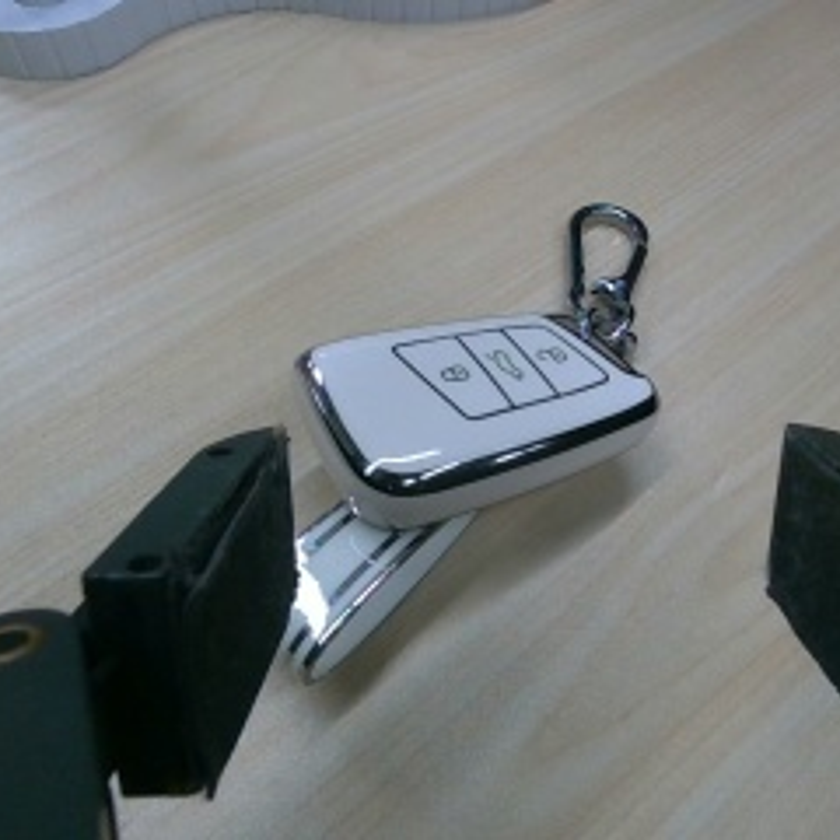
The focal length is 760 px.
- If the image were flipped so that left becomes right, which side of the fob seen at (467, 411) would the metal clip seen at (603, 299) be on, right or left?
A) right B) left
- B)
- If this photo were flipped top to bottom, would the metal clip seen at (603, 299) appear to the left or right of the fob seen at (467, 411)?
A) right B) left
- A)
